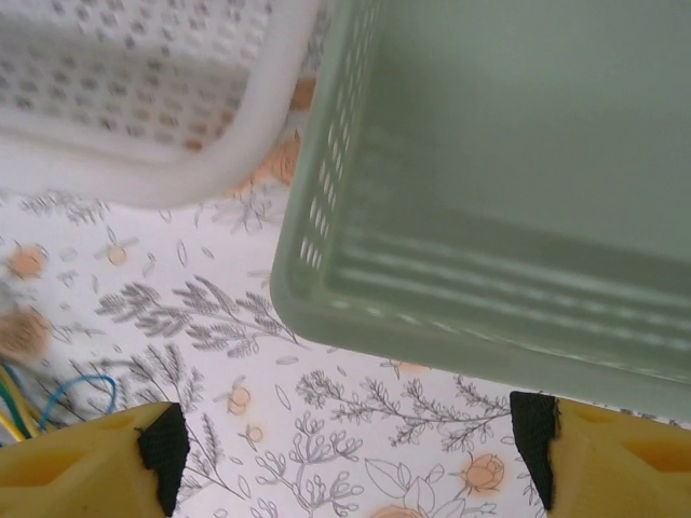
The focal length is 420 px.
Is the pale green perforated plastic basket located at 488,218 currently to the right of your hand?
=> Yes.
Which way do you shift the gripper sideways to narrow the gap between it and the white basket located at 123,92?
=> Left.
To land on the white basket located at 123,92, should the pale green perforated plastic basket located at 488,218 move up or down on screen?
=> Up.
